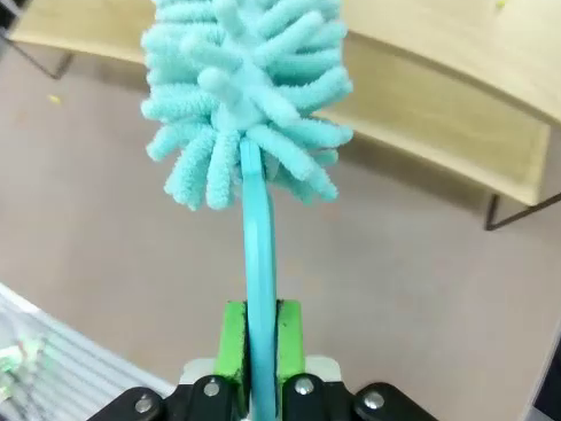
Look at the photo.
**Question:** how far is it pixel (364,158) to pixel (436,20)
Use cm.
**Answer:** Best guess: 34.1 centimeters.

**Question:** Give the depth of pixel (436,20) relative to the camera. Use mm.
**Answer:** About 272 millimeters.

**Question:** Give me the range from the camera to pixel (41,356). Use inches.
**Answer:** 29.4 inches.

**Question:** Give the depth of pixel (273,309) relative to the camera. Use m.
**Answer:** It's roughly 0.129 meters from the lens.

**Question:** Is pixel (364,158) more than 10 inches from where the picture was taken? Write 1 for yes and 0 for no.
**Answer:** 1

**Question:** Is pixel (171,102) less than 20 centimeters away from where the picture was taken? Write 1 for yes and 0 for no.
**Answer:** 1

